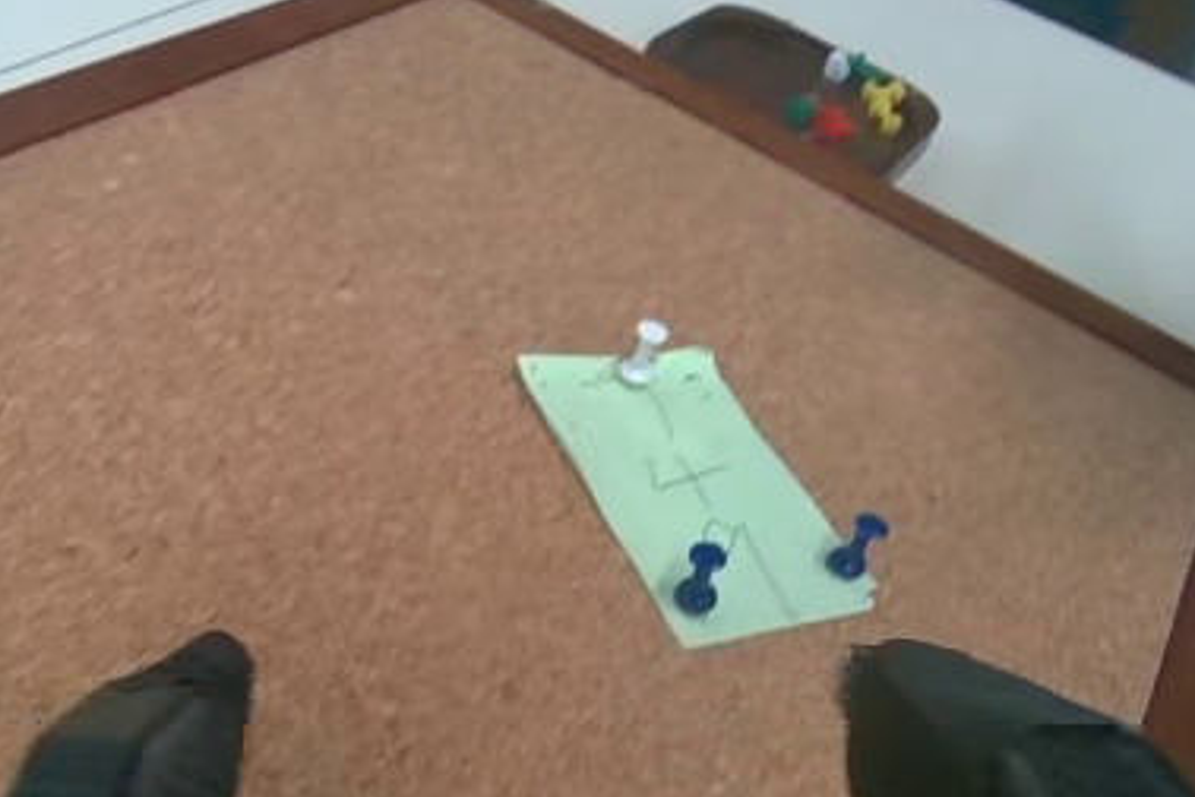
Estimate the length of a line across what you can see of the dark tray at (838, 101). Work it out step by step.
Physical span ≈ 9.1 cm
Opposite edges: (680, 22), (924, 144)
Span in pixels = √((924 − 680)² + (144 − 22)²) = 273 px
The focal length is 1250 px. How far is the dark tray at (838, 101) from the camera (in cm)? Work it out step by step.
Distance = focal length × physical span / span in pixels = 1250 × 9.1 / 273 = 41.7 cm
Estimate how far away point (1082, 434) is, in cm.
30.3
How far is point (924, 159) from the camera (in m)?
0.408
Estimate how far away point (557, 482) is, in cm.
24.2
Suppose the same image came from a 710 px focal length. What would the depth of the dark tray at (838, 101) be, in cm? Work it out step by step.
Distance = focal length × physical span / span in pixels = 710 × 9.1 / 273 = 23.7 cm
